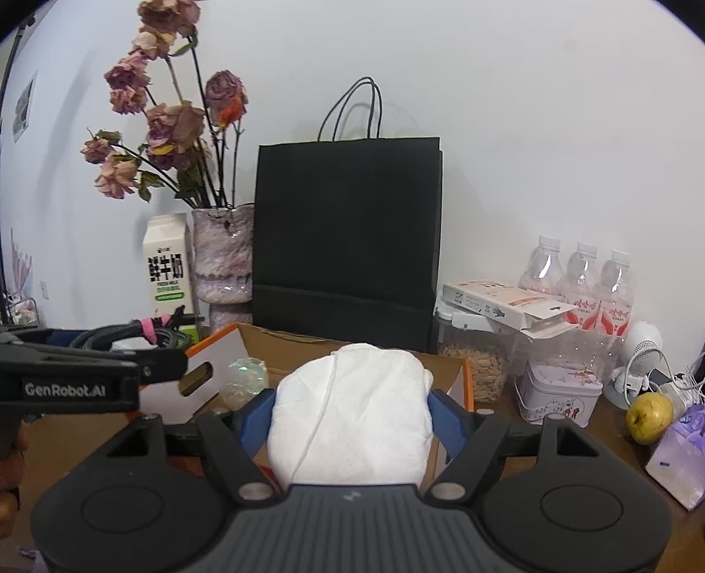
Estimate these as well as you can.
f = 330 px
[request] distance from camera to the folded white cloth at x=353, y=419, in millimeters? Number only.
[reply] 119
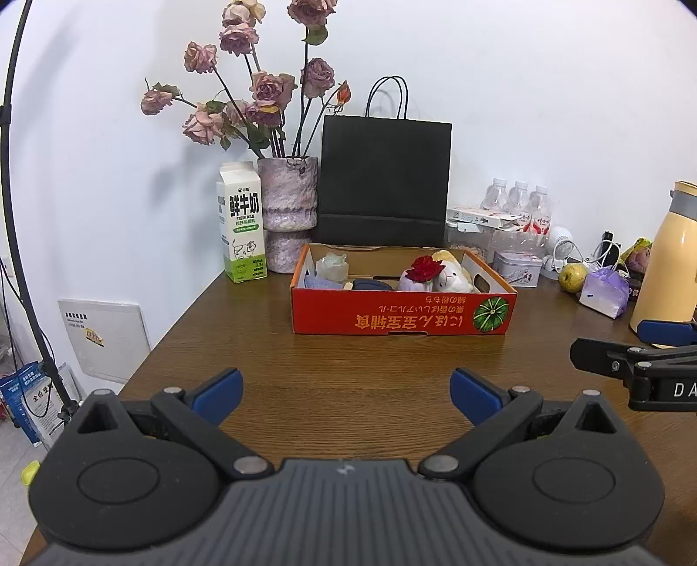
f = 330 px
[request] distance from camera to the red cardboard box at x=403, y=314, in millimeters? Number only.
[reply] 441
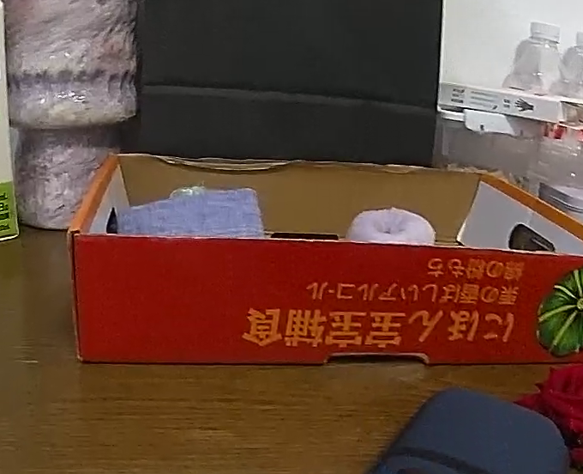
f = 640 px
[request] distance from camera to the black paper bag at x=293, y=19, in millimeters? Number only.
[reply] 518
